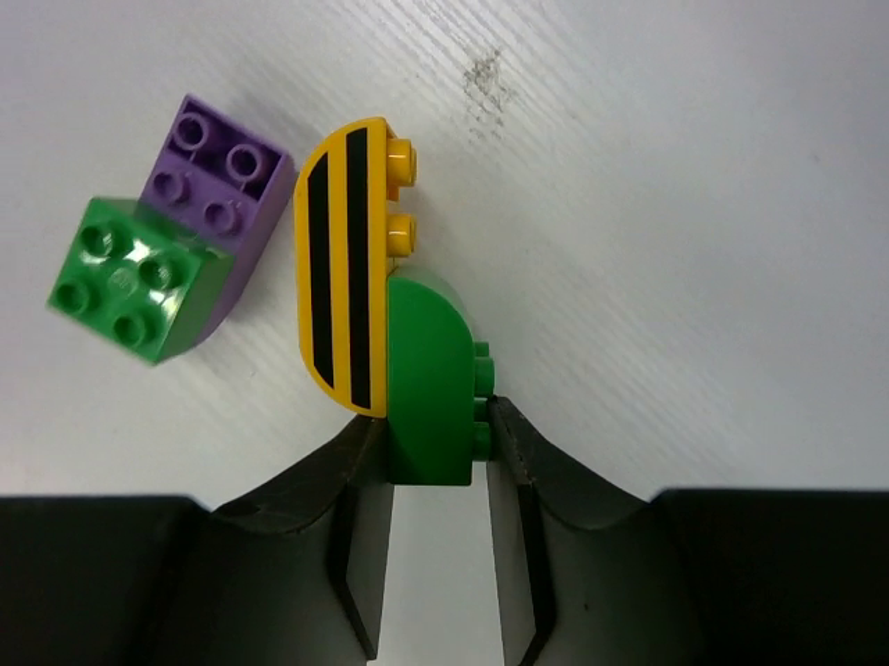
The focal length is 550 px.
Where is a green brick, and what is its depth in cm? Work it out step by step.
Position in the image: (140, 280)
Endpoints: (105, 336), (171, 221)
Size in the image = √((171 − 105)² + (336 − 221)²) = 133 px
Actual size ≈ 3.3 cm
Depth = focal length × actual size / size in the image = 550 × 3.3 / 133 = 13.6 cm
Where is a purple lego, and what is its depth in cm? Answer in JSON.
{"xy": [220, 181], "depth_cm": 14.5}
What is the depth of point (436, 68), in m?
0.154
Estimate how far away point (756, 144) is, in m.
0.153
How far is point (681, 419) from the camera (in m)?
0.170
